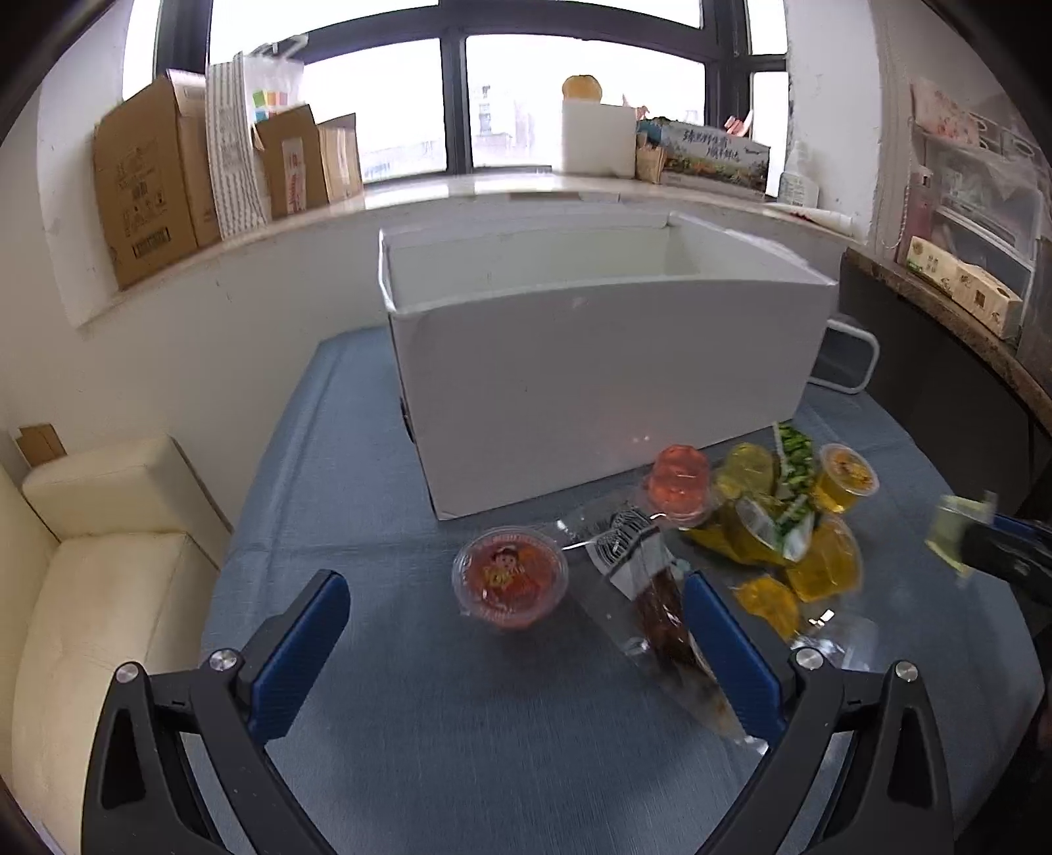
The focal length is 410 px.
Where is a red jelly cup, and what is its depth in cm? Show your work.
Pixel: (509, 577)
Edges: (452, 577), (567, 577)
Span in the image = 567 − 452 = 115 px
Actual span ≈ 4.7 cm
Distance = focal length × actual span ÷ span in the image = 410 × 4.7 ÷ 115 = 16.8 cm
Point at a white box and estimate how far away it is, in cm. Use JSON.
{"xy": [560, 348], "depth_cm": 16.7}
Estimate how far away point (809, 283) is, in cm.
18.7
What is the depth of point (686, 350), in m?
0.190
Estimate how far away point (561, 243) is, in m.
0.329
